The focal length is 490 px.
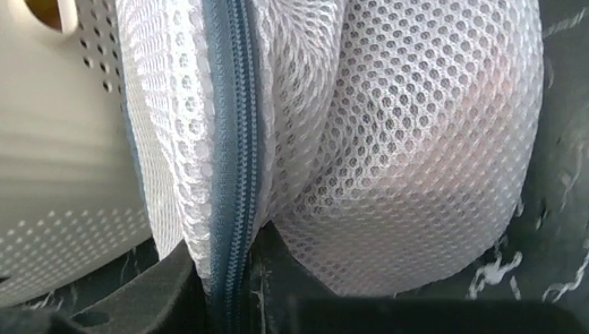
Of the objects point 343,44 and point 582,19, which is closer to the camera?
point 343,44

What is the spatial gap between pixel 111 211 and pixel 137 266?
0.11 meters

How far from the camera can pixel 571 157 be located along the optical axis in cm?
24.0

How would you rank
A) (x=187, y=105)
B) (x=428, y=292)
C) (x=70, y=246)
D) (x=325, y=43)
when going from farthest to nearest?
(x=70, y=246) → (x=428, y=292) → (x=325, y=43) → (x=187, y=105)

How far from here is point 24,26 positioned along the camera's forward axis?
201 millimetres

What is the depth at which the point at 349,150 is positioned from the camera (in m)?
0.15

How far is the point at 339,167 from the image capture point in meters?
0.15

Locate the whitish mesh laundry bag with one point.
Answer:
[390,121]

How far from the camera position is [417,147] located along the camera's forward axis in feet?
0.52

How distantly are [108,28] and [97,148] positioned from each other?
67 mm

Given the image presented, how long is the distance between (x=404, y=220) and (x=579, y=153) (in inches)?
4.67

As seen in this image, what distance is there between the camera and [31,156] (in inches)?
7.83

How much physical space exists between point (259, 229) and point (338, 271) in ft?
0.22

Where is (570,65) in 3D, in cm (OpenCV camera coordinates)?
(13.1, -4.9, 24.4)

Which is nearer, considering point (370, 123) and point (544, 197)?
point (370, 123)

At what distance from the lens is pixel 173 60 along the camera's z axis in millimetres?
102

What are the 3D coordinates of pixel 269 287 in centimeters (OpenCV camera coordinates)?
(-0.5, 2.2, 8.8)

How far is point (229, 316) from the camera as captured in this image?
0.11 m
